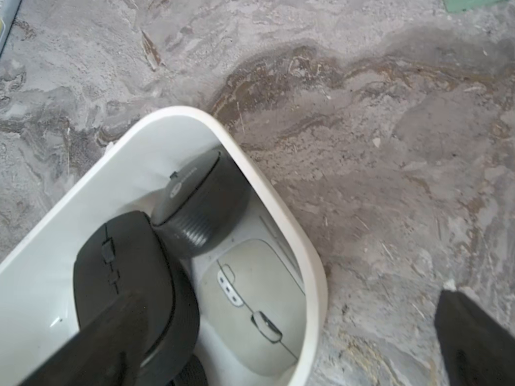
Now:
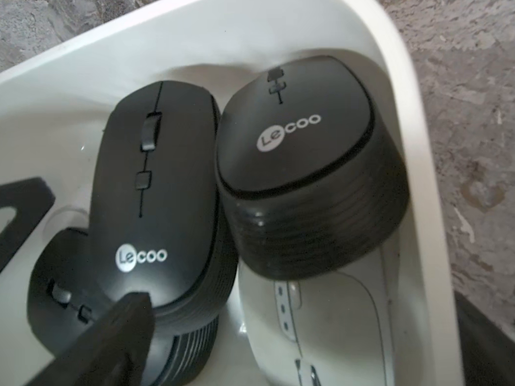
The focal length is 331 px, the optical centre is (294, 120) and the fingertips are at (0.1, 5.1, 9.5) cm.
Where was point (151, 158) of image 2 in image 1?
[114, 264]
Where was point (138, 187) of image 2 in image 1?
[111, 281]
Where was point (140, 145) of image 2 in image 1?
[104, 260]
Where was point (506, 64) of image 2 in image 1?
[328, 189]
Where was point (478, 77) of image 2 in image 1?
[315, 197]
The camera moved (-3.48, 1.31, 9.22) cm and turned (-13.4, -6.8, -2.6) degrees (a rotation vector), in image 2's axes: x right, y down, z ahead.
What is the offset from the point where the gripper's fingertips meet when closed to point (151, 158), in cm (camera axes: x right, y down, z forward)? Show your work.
Match in image 1: (114, 264)
Lens distortion: small, but non-square pixels can throw off triangulation
Depth ≈ 13.1 cm
Right of the camera = (x - centre x) * depth / focal length = (151 - 294) * 13.1 / 331 = -5.7 cm
Down from the camera = (y - centre y) * depth / focal length = (158 - 120) * 13.1 / 331 = 1.5 cm
Offset = (right, down, depth) - fingertips = (-5.7, 1.5, 13.1) - (0.1, 5.1, 9.5) = (-5.8, -3.6, 3.6) cm
Between the fingers? no
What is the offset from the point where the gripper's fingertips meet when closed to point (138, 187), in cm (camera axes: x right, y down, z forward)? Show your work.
Match in image 1: (111, 281)
Lens distortion: small, but non-square pixels can throw off triangulation
Depth ≈ 12.7 cm
Right of the camera ≈ -6.0 cm
Down from the camera ≈ 2.4 cm
Offset = (right, down, depth) - fingertips = (-6.0, 2.4, 12.7) - (0.1, 5.1, 9.5) = (-6.1, -2.7, 3.2) cm
Between the fingers? no
